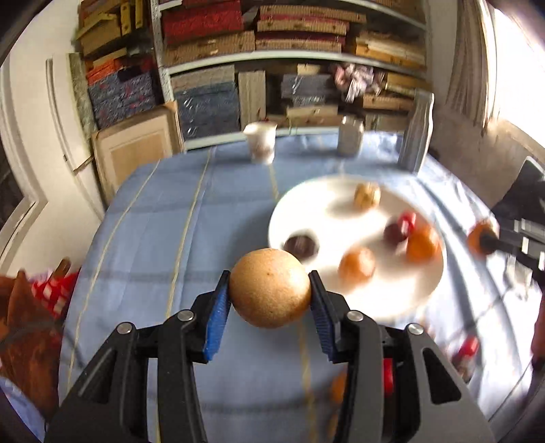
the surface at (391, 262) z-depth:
25 cm
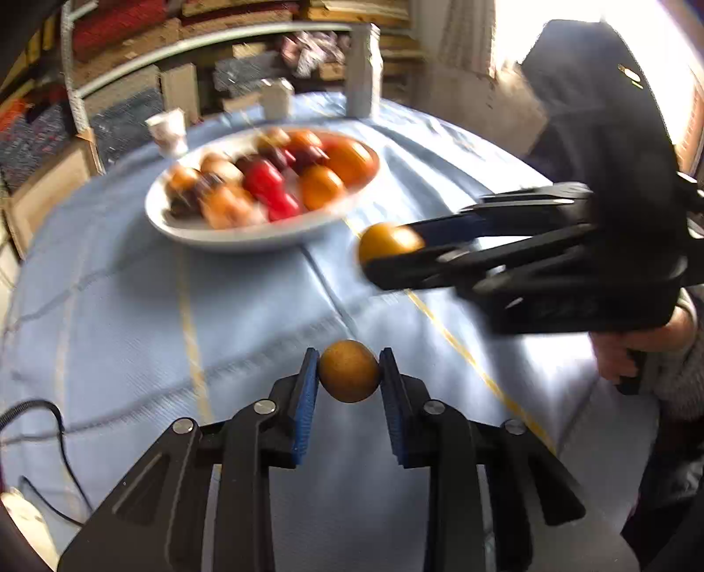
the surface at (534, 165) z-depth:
85 cm
